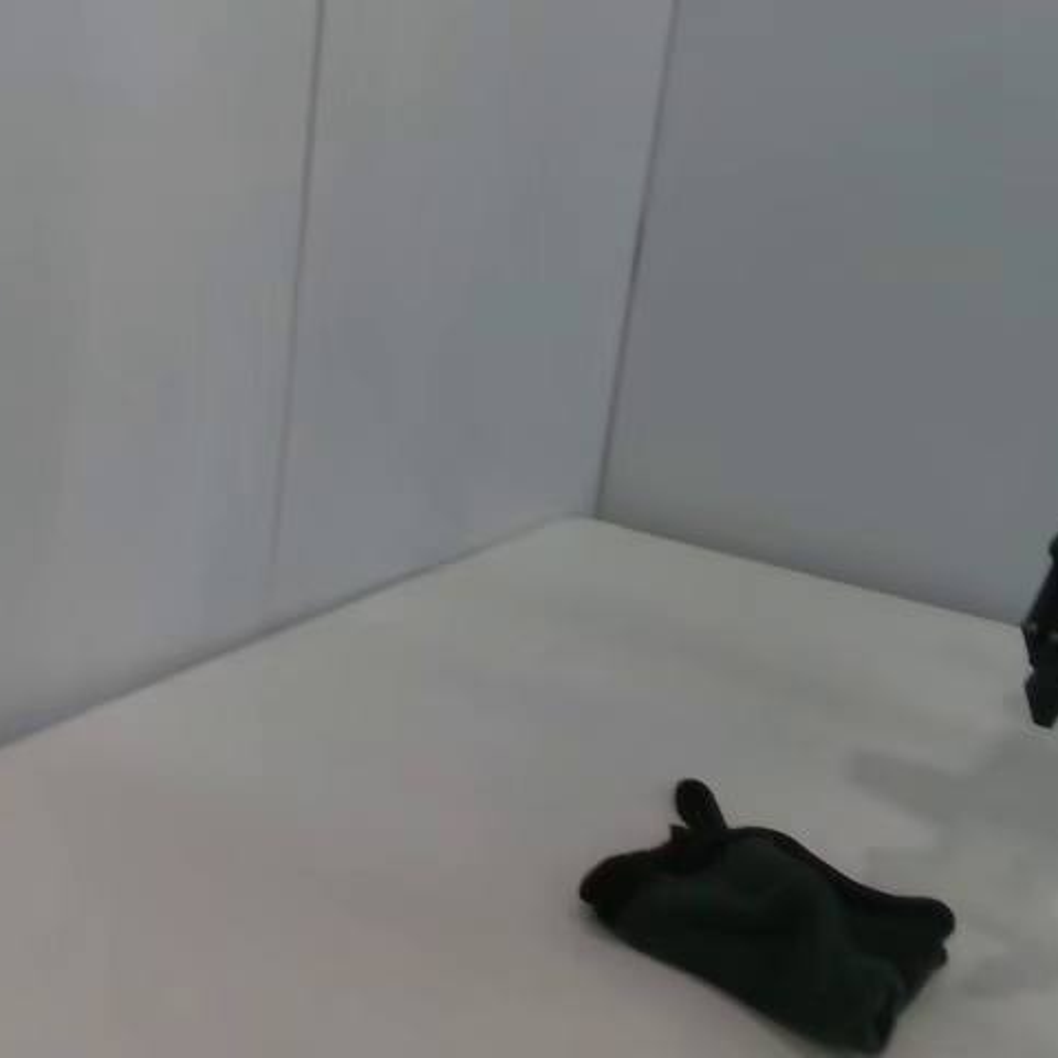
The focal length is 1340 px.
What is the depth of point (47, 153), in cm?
50.9
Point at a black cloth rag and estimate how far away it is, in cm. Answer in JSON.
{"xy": [739, 909], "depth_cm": 46.5}
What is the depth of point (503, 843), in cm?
53.5
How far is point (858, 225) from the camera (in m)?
0.93
